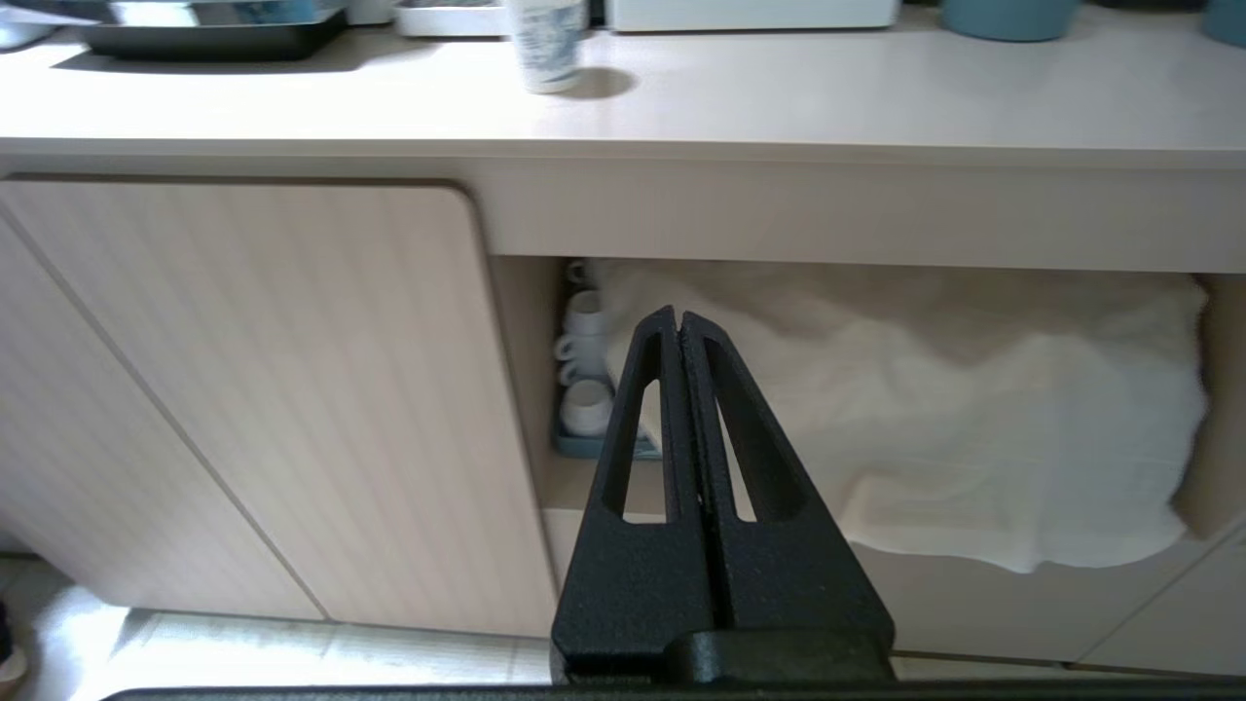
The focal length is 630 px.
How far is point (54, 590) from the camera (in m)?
1.151
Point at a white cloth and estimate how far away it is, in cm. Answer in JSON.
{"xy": [984, 392], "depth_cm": 71.0}
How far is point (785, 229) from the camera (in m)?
0.491
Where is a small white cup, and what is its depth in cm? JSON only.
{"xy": [586, 410], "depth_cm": 81.2}
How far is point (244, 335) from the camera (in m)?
0.602
